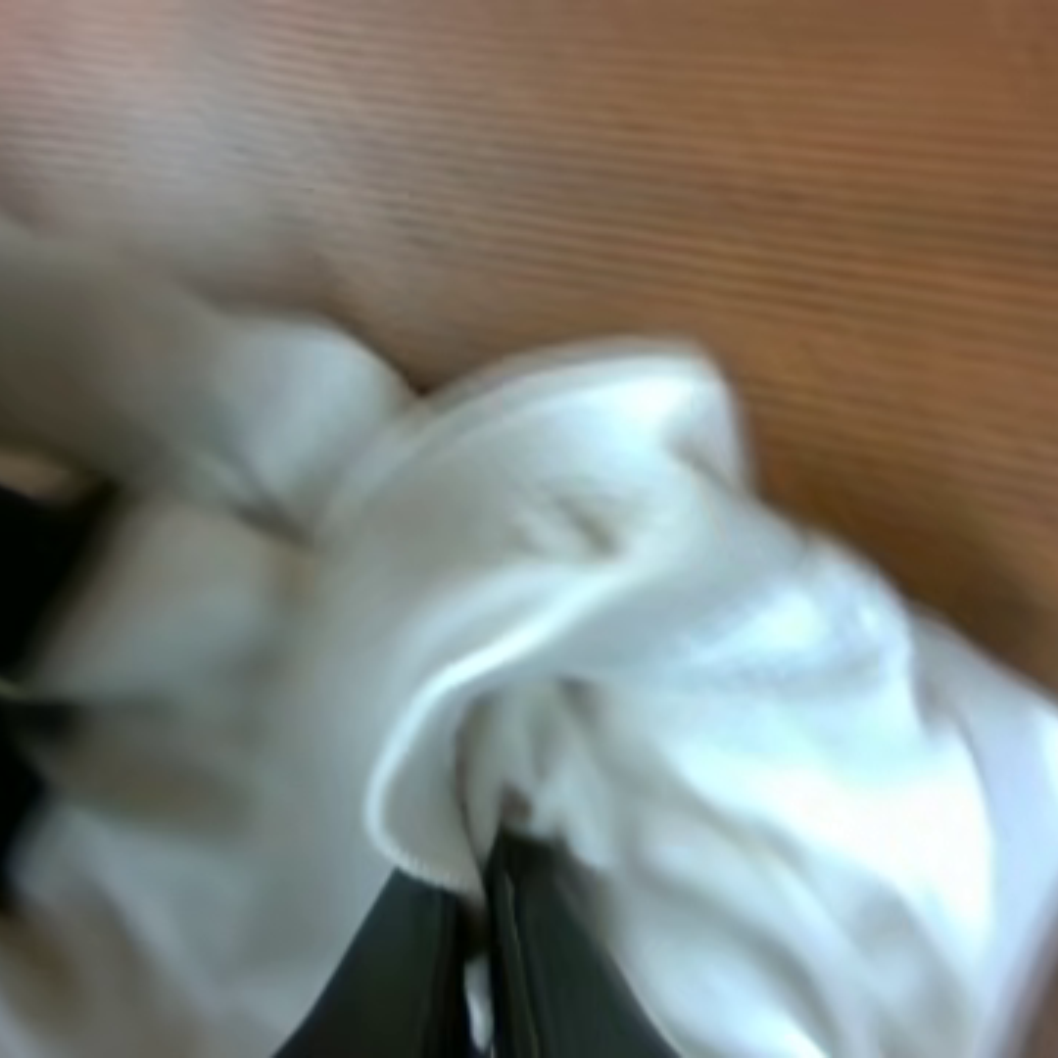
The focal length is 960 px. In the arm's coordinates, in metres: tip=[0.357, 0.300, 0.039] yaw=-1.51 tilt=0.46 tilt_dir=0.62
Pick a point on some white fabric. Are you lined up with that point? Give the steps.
White fabric: at (891, 797)
Spot straight below the gripper: (578, 749)
Offset right in the picture ≈ 0.041 m
Offset up in the picture ≈ 0.002 m
Picture right, in the arm's axes = (cos(yaw), sin(yaw)) = (cos(-1.51), sin(-1.51)) = (0.061, -0.998)
Picture up, in the arm's axes = (-sin(yaw), cos(yaw)) = (0.998, 0.061)
Move = offset right * picture right + offset up * picture up = 0.041 * (0.061, -0.998) + 0.002 * (0.998, 0.061) = (0.004, -0.041) m
Goal = tip + move = (0.357, 0.300) + (0.004, -0.041) = (0.361, 0.259) m
Distance to move = sqrt(0.004^2 + (-0.041)^2) = 0.041 m
Lined up (within 0.02 m)? 0.041 >= 0.02, so no
